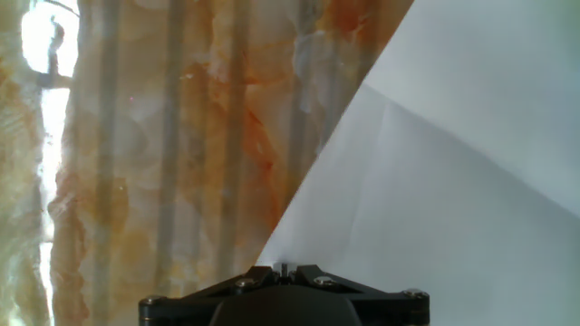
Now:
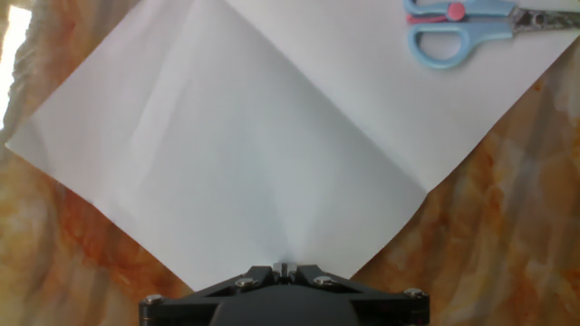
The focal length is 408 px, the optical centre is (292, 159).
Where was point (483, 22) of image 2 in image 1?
out of view
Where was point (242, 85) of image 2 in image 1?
[440, 189]
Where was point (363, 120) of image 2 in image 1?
[563, 199]
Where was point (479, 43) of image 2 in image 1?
out of view
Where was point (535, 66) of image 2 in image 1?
out of view
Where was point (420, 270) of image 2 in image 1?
out of view
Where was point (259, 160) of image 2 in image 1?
[469, 256]
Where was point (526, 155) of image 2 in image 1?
out of view
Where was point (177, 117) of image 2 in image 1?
[383, 230]
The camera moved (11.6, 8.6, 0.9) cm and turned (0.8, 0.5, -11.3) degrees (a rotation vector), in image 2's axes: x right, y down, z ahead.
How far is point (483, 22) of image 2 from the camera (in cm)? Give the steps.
In image 1: out of view, so can't triangulate
Depth by eye ≈ 24.4 cm
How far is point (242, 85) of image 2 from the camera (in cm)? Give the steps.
In image 1: (440, 189)
Lens distortion: small
Without the rotation = (440, 189) rotated by (-0.8, -0.5, 11.3) degrees = (427, 223)
Parallax in x = 427 - 242 = 185 px
Pixels from centre = 427 - 292 = 135 px
Depth = (focal length · move right - pixels from centre · move ahead) / parallax = (408 · 11.6 - 135 · 0.9) / 185 = (4732.8 - 121.5) / 185 = 4611.3 / 185 = 24.9 cm
